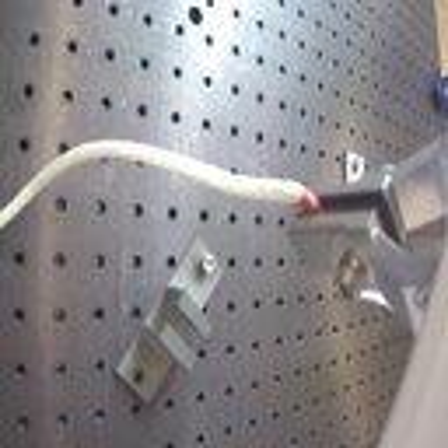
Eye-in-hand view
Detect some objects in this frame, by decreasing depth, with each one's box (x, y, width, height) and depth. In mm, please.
- metal bracket: [343, 150, 21, 32]; 357 mm
- metal bracket: [116, 238, 108, 164]; 237 mm

